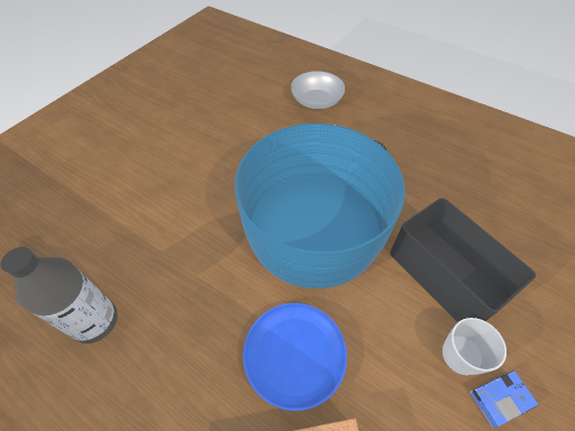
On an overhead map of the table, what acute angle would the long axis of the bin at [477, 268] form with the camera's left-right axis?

54 deg

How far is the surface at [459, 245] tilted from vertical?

1 deg

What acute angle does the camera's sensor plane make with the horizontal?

35 deg

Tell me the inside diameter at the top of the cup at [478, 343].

6.1 centimeters

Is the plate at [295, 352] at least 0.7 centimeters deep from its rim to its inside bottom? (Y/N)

Y

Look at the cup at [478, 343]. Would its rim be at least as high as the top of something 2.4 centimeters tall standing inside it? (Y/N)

Y

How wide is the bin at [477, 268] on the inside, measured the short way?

8.8 centimeters

